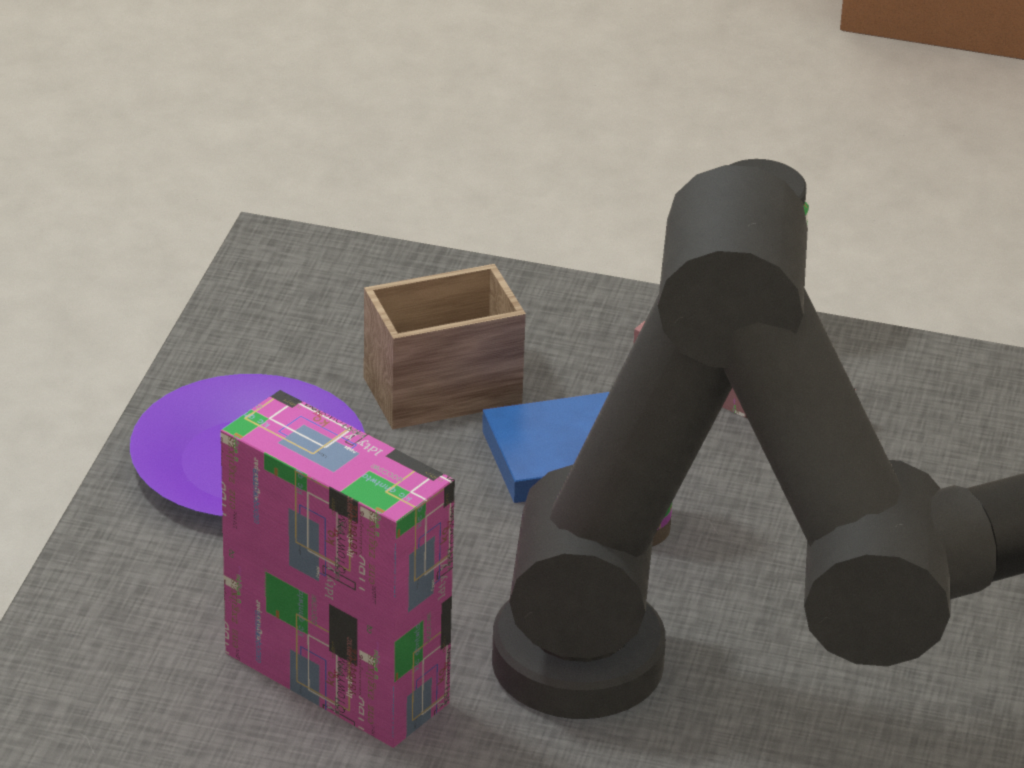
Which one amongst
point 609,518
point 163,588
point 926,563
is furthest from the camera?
point 163,588

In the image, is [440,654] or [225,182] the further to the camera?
[225,182]

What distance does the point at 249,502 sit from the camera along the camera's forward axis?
2.63 m

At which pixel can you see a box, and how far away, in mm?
[337, 566], 2599 mm

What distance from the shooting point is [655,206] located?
465.1cm

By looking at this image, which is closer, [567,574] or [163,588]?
[567,574]

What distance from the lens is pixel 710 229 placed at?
97.24 inches

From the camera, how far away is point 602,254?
4562 mm

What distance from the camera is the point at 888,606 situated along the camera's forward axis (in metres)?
2.46

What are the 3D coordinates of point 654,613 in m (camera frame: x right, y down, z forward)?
(0.104, 0.168, 2.731)

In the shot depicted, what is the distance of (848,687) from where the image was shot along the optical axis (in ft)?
8.94

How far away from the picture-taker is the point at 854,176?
15.482 ft

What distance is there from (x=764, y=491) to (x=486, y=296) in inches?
11.12

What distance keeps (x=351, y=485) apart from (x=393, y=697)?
166mm

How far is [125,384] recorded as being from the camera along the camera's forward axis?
4.32 m

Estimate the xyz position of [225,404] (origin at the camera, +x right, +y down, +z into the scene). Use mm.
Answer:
(-227, 16, 2962)

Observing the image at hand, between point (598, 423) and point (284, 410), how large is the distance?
0.22 m

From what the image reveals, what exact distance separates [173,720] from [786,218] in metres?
0.58
